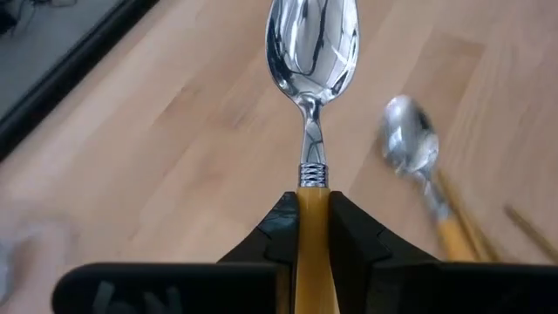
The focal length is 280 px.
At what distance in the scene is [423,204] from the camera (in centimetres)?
20.9

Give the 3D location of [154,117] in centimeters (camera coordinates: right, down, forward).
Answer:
(-12.3, -4.1, 27.4)

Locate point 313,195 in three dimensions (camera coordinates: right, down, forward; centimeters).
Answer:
(1.1, 1.2, 9.5)

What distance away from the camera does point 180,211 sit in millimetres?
231

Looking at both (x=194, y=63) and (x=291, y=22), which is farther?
(x=194, y=63)

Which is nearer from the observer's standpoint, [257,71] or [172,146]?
[172,146]

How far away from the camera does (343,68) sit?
0.337 ft

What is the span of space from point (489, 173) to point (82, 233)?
329mm

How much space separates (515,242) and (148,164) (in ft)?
0.95

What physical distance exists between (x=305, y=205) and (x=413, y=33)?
0.26 meters

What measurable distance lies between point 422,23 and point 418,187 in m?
0.17

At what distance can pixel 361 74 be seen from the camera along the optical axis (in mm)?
264

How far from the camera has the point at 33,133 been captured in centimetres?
28.5

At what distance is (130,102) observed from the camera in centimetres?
28.6

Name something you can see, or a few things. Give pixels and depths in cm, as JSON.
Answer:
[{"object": "silver bowl", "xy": [311, 44], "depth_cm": 10.3}]

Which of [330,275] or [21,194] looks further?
[21,194]

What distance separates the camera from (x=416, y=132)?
22.3 cm

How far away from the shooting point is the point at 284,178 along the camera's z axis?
0.23 meters
